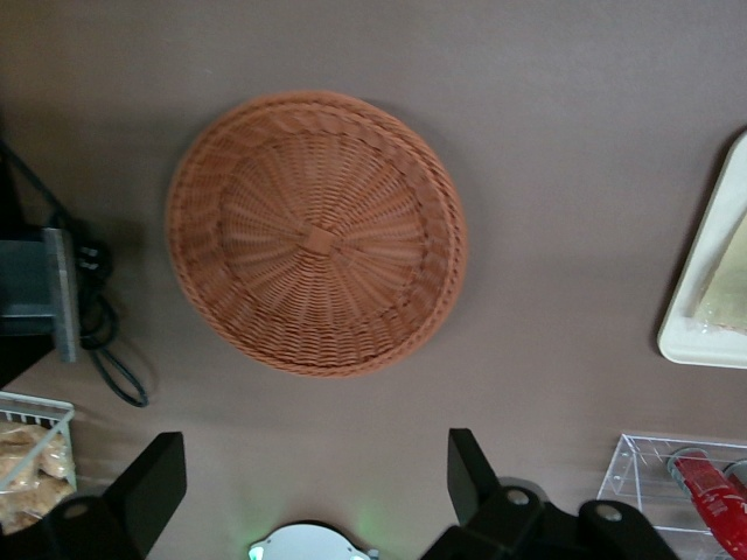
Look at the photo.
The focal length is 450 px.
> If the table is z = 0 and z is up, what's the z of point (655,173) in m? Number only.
0.000
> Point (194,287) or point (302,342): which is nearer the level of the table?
point (302,342)
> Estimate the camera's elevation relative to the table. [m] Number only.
0.464
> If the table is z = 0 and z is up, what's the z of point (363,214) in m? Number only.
0.015
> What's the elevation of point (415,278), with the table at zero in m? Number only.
0.017
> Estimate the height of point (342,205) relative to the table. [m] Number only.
0.015
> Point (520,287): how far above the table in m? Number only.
0.000
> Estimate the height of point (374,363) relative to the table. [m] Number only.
0.056
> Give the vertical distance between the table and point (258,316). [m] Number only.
0.021
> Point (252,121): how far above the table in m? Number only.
0.047
